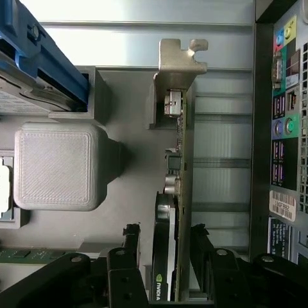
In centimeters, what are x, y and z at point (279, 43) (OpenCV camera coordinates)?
(9.9, -8.7, 19.8)

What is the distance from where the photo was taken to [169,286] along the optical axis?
14.5 cm

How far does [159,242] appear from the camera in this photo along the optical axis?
145 millimetres

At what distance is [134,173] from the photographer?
0.223 m

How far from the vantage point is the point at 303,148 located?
167 mm

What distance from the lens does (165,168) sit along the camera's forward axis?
0.732 feet

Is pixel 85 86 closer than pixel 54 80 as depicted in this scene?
No

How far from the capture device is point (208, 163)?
22.8cm

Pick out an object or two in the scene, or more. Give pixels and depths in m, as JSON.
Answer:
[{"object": "silvery bracket", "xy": [181, 61], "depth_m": 0.100}, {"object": "grey printed block", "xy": [59, 165], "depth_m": 0.081}, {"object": "gpu", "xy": [176, 186], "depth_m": 0.147}]

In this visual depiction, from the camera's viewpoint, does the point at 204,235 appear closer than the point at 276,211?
Yes

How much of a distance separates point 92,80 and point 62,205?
0.405 ft

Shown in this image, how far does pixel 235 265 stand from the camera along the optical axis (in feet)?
0.305

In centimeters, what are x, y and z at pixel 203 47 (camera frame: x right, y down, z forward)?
(1.9, -4.1, 9.8)

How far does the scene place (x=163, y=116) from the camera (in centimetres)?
20.8

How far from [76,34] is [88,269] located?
0.203 metres

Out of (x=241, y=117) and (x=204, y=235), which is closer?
(x=204, y=235)

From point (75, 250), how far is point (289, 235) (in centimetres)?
18.2

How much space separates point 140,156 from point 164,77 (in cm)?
11.8
